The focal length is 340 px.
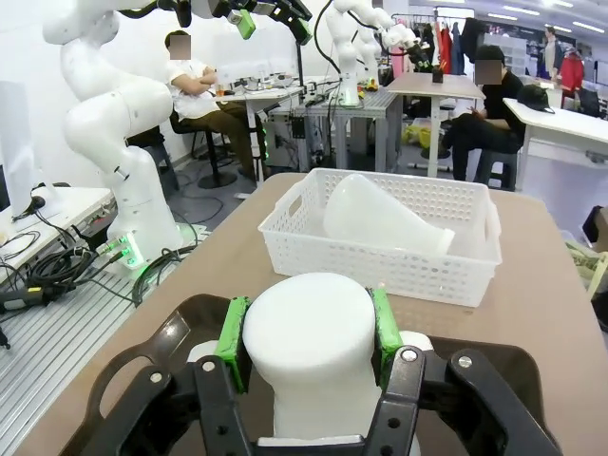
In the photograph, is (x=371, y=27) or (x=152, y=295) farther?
(x=371, y=27)

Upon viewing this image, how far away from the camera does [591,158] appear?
3.036 m

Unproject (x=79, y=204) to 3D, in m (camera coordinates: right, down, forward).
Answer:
(-0.729, -0.105, 0.945)

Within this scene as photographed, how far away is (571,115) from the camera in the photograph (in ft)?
4.533

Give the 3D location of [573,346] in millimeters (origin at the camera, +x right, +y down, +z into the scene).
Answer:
(306, 124, 291)

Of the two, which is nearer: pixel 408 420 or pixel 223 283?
pixel 408 420

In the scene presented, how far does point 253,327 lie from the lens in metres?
0.122

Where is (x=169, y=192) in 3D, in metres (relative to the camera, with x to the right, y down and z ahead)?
(-1.243, -0.412, 2.991)

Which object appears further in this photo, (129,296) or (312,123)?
(312,123)

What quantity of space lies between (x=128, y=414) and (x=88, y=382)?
0.322m

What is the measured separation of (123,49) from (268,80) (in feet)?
4.499

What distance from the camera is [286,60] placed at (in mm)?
2303

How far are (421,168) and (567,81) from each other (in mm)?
3424

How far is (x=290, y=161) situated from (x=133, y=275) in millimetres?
2647

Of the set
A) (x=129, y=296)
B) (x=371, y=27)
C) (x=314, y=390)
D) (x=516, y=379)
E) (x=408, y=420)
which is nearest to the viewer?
(x=408, y=420)

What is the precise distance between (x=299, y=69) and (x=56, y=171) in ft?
6.623

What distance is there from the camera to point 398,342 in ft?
0.353

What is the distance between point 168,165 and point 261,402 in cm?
303.1

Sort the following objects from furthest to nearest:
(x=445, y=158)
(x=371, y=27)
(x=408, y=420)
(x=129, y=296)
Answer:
1. (x=445, y=158)
2. (x=371, y=27)
3. (x=129, y=296)
4. (x=408, y=420)

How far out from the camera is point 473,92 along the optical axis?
1888 millimetres

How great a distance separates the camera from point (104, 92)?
0.605 meters

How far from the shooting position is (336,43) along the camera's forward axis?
1951 millimetres

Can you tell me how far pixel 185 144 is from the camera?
3890mm
